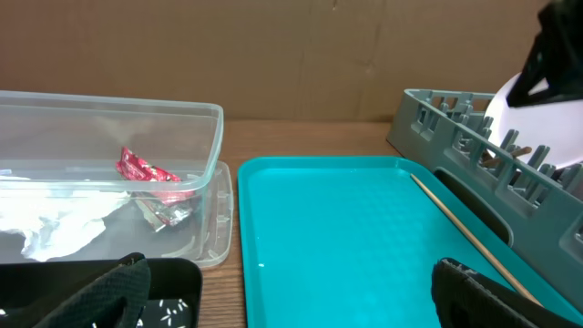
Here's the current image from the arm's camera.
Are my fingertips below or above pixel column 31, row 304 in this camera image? In the camera image, the fingertips are above pixel column 31, row 304.
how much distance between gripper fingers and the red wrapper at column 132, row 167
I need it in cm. I estimate 33.9 centimetres.
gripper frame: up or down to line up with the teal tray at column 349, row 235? For pointing at the teal tray at column 349, row 235, the required vertical shift in gripper coordinates is down.
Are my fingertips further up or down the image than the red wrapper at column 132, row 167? The fingertips are further down in the image.
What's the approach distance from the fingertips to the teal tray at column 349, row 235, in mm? About 205 millimetres along the axis.
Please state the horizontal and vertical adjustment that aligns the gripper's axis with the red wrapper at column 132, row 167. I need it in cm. Shift 20.0 centimetres to the left and 9.2 centimetres down.
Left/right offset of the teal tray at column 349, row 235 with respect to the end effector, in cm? Should be 6.6 centimetres to the right.
